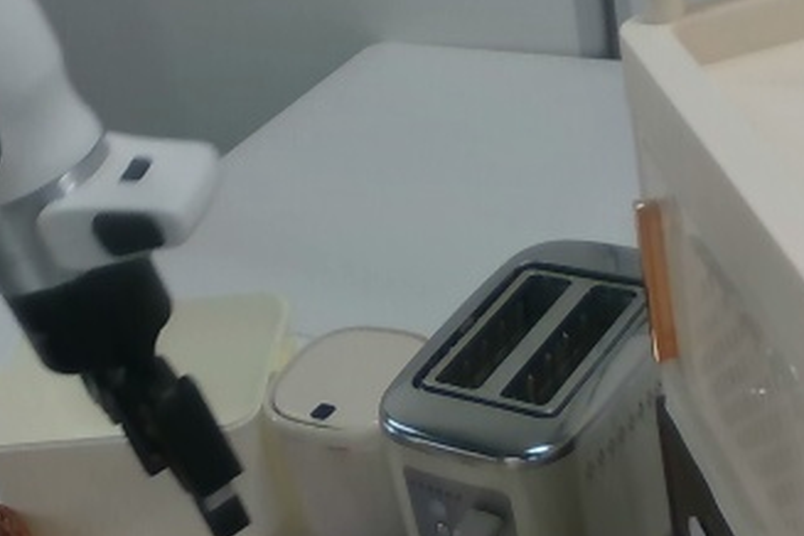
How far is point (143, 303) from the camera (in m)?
0.725
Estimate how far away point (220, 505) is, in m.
0.756
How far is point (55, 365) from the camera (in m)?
0.730
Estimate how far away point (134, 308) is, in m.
0.720
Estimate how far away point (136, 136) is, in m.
0.717
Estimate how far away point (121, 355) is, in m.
0.723
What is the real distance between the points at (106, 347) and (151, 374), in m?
0.028
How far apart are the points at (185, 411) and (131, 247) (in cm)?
8.7
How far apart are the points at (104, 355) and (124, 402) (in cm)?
3.9
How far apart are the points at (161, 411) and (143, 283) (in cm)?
6.4
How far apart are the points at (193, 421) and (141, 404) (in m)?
0.032
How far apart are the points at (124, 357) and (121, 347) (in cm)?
0.5
